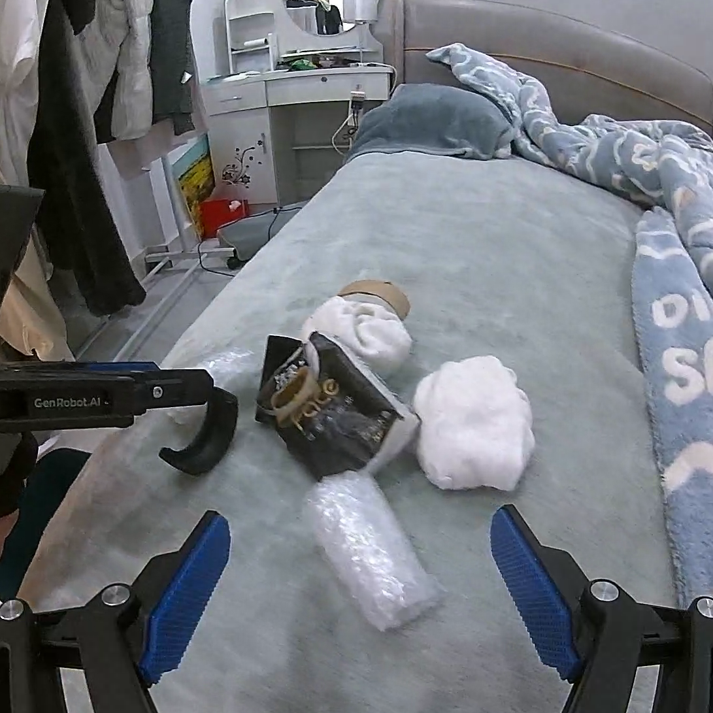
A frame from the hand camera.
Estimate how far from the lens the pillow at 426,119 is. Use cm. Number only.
79
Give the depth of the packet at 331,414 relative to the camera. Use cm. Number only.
19
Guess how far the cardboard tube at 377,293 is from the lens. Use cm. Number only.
25
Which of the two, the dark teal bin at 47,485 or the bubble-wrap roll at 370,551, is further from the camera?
dark teal bin
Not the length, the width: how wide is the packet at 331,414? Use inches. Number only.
2
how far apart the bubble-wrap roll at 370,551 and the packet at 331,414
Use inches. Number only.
3
